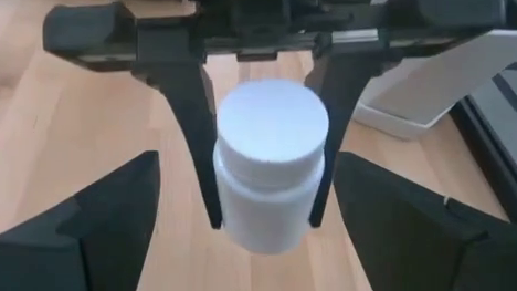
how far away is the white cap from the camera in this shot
Depth: 119mm.
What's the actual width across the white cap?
Just about 34mm.
